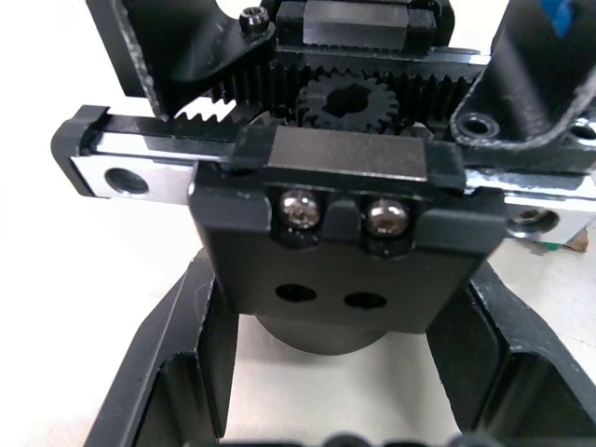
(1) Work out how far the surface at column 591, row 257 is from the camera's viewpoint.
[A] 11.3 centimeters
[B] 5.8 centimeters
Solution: [A]
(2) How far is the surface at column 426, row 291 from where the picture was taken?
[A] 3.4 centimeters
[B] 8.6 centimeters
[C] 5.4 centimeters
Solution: [C]
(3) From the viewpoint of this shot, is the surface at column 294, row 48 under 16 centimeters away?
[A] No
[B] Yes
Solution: [B]
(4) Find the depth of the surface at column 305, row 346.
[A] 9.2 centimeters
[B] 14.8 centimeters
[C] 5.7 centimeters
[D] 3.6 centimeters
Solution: [A]
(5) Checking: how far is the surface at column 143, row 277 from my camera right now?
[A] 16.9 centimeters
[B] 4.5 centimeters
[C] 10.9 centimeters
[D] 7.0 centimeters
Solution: [C]
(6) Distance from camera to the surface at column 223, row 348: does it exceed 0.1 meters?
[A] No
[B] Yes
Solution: [A]
